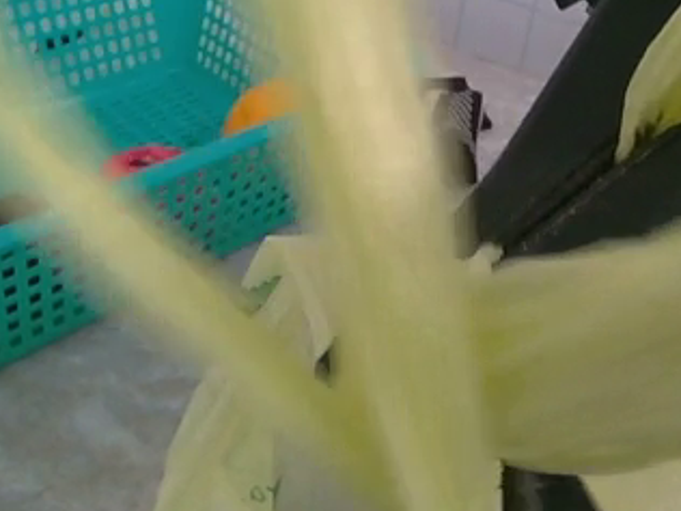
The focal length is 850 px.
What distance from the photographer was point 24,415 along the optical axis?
0.429 metres

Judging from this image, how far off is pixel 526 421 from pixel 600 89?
5.0 centimetres

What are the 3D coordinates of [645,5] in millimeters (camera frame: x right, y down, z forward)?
(41, -33, 106)

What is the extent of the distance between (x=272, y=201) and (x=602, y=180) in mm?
403

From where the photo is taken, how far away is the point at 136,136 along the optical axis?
596mm

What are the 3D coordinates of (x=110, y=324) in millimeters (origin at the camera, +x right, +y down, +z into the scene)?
(-118, 35, 472)

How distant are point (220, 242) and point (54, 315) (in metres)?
0.096

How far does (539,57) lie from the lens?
769mm

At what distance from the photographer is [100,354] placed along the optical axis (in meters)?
0.457

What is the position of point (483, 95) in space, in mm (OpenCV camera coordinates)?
(116, -129, 673)

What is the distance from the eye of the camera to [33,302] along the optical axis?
0.421 meters

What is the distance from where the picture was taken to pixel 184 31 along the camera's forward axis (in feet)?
2.105

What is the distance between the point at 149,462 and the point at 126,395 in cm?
4.2

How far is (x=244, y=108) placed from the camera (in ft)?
1.707

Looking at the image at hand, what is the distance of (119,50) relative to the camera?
0.629 m

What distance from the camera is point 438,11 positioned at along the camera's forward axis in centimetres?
80.3

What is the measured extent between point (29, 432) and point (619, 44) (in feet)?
1.238

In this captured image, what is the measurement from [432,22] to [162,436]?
527mm
